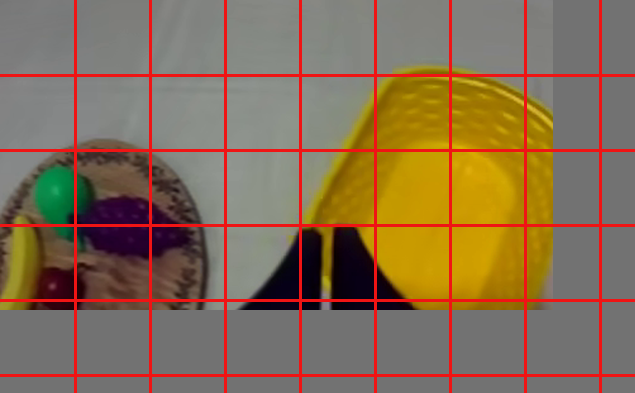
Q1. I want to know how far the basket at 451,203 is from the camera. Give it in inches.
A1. 17.4 inches

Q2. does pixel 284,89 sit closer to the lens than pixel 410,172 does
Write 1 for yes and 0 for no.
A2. 0

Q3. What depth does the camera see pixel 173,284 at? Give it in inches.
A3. 18.5 inches

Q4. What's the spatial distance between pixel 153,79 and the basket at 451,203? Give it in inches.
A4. 14.9 inches

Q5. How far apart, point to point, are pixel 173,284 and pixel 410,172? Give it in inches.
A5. 10.1 inches

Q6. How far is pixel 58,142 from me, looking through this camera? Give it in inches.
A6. 23.2 inches

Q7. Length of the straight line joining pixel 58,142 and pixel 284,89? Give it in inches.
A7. 11.8 inches

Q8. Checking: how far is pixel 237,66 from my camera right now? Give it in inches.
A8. 22.5 inches

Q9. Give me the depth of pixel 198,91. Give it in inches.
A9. 22.4 inches

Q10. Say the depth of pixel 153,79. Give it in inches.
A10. 23.4 inches

